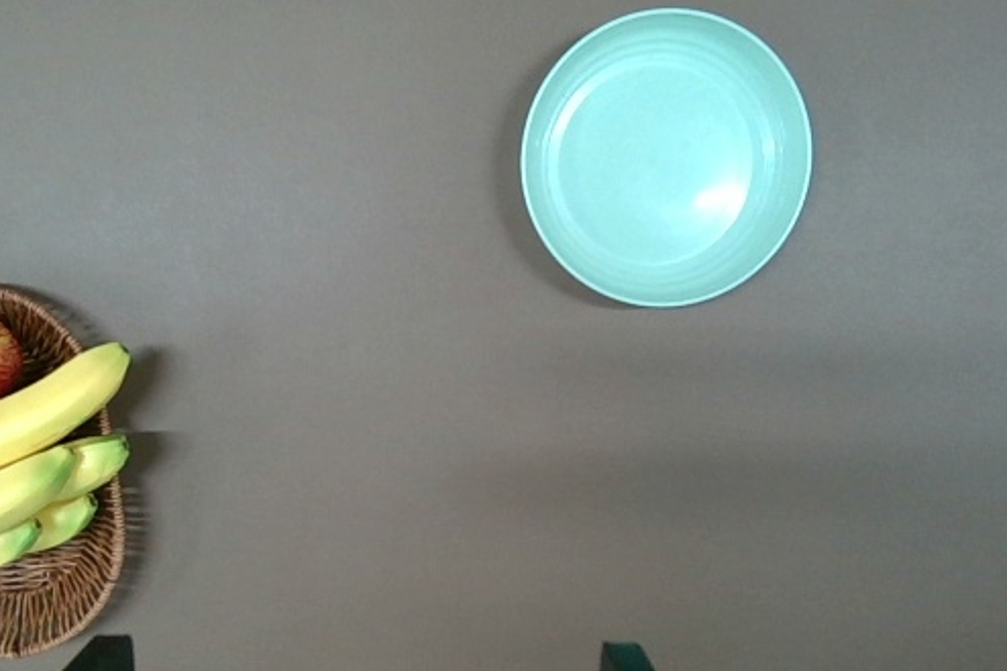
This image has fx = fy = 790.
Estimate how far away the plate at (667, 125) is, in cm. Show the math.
Actual size ≈ 19.7 cm
Edge pixels: (666, 9), (666, 304)
Size in pixels = 304 - 9 = 295 px
Depth = focal length * actual size / size in pixels = 790 * 19.7 / 295 = 52.8 cm
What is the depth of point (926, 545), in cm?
59.2
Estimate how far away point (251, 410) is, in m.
0.587
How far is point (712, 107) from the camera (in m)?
0.549
